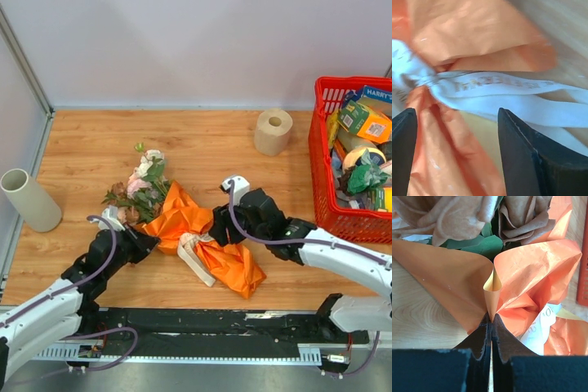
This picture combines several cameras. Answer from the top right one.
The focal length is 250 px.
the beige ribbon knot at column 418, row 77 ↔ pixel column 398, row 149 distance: 3.9in
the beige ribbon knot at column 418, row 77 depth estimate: 7.5in
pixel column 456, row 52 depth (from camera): 7.0in
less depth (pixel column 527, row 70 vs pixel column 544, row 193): Pixel column 544, row 193
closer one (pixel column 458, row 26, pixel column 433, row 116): Pixel column 458, row 26
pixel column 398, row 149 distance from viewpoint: 4.0in
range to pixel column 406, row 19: 8.0in
